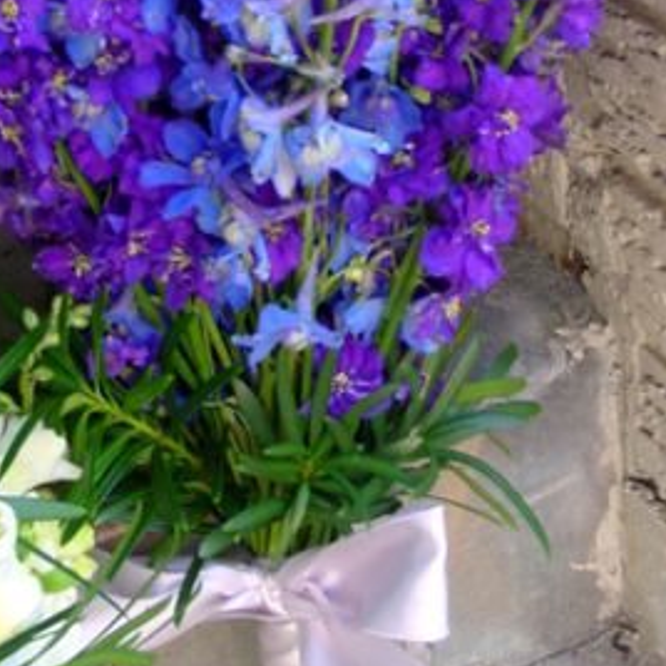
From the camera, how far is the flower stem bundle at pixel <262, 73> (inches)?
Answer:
36.9 in
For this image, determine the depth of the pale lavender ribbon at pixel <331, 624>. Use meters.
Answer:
1.079 m
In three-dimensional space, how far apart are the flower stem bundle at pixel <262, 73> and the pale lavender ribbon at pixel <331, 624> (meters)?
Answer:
0.260 m
